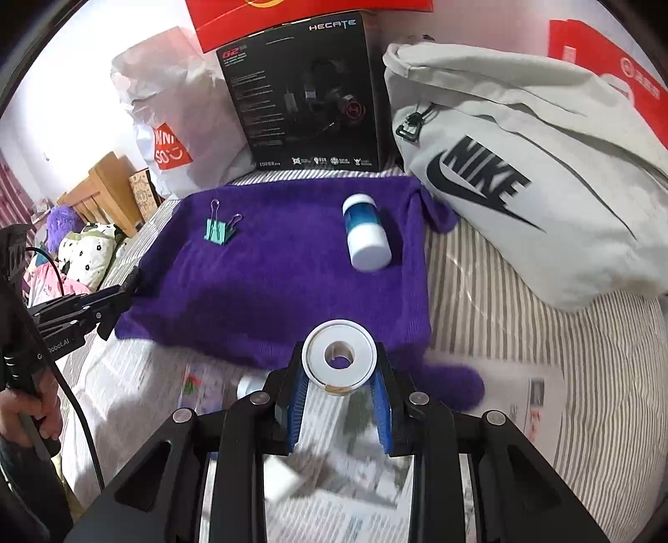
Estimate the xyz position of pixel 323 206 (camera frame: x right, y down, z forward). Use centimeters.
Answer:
(-1.9, -9.1, 29.1)

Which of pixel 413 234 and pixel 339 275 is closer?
pixel 413 234

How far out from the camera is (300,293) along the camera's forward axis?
0.23 meters

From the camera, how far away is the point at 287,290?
0.23 metres

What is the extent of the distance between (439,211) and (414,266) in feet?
0.34

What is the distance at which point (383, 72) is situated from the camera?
229mm

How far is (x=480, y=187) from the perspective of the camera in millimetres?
196

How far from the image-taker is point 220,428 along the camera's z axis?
0.07 meters

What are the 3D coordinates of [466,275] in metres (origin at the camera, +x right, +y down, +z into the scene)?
(0.120, -0.009, 0.222)

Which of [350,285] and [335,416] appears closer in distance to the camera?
[335,416]

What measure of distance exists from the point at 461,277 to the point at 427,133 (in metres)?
0.16

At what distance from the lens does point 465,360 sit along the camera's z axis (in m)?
0.17

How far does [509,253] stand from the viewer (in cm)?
20.3

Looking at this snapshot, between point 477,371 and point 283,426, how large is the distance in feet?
0.51

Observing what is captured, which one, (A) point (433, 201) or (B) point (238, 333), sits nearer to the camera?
(B) point (238, 333)

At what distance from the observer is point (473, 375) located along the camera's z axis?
144 millimetres

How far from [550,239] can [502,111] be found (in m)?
0.12
